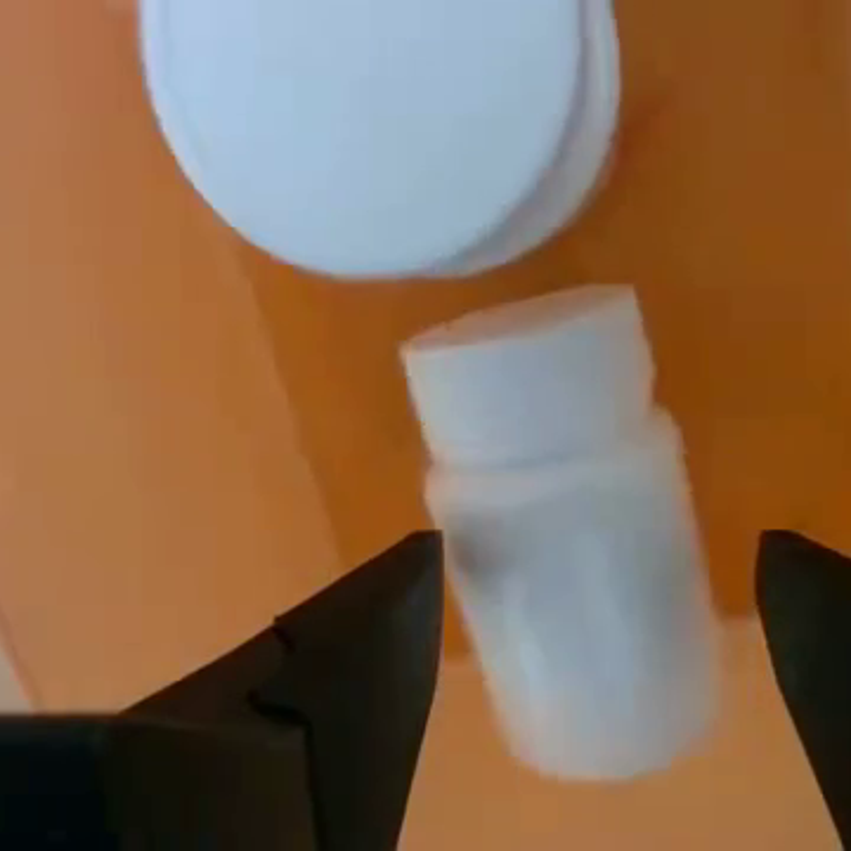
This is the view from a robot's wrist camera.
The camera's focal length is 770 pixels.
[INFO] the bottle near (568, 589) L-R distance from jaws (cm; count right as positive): -0.5
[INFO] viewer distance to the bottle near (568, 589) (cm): 10.1
